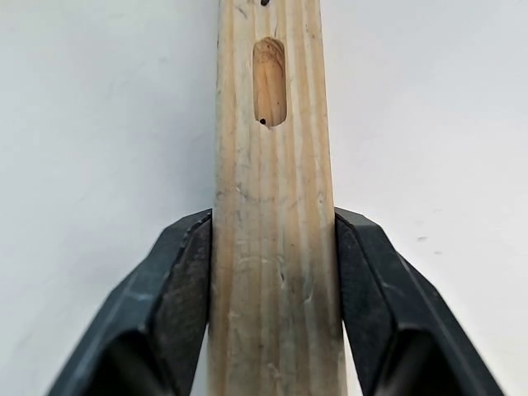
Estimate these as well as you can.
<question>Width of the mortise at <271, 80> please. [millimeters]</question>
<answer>In reality, the mortise at <271, 80> is 12 mm wide.</answer>
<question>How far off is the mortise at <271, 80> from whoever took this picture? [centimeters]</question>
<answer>From the lens, the mortise at <271, 80> is about 9 cm away.</answer>
